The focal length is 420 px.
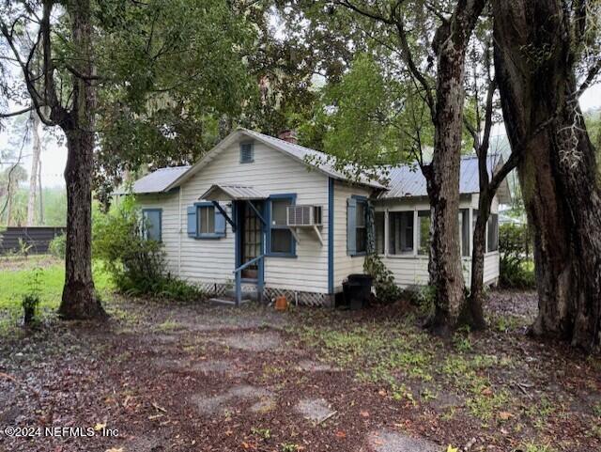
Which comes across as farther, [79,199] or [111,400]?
[79,199]

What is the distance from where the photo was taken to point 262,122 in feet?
53.1

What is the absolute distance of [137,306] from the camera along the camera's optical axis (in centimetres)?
916

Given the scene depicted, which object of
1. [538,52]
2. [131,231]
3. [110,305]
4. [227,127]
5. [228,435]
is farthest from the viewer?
[227,127]

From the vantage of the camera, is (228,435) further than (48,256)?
No

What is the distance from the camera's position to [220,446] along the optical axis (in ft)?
10.3

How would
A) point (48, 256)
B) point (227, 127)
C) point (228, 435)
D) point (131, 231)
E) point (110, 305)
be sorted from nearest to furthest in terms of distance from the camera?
point (228, 435) < point (110, 305) < point (131, 231) < point (227, 127) < point (48, 256)

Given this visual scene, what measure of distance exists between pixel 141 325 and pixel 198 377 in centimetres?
311

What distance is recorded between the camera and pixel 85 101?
7004 mm

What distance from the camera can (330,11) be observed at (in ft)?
24.8

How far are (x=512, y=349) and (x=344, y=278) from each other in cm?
411

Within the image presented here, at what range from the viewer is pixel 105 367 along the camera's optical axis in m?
4.96

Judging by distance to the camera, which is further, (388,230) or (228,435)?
(388,230)

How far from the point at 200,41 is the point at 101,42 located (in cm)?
200

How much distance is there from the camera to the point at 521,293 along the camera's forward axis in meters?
11.0

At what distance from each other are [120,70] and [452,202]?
4.97 meters

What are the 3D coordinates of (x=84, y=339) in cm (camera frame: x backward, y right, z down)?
(-618, -317, 167)

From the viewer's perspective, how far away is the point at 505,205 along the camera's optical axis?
14.0 meters

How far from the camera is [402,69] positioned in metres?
8.01

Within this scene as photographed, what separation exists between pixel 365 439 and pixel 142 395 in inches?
87.3

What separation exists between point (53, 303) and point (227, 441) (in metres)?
7.40

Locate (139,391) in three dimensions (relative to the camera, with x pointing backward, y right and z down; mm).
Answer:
(-4207, -1613, 1655)

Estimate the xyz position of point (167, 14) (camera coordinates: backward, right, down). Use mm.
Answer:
(-5234, -1655, -2632)
